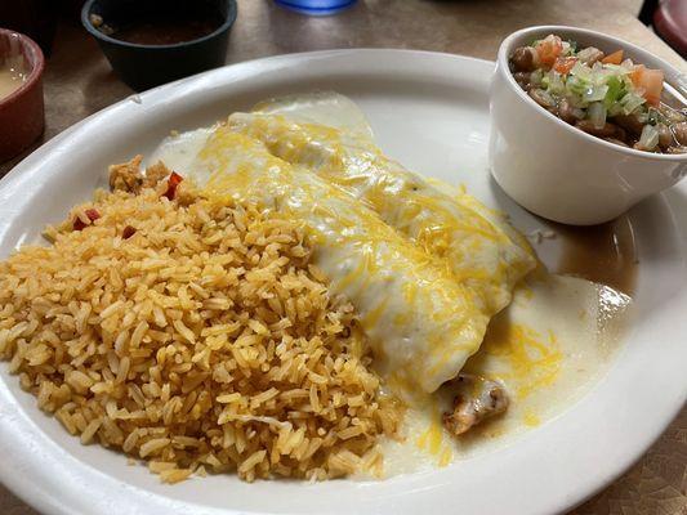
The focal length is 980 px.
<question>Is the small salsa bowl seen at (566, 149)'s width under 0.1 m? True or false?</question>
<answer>True</answer>
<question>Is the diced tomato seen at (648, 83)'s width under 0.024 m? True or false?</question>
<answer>True</answer>
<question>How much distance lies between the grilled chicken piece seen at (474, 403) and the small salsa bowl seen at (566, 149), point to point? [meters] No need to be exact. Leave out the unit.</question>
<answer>0.11</answer>
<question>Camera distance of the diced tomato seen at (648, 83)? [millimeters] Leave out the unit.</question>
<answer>405</answer>
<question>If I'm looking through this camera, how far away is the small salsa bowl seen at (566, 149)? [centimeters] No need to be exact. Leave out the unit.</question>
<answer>40</answer>
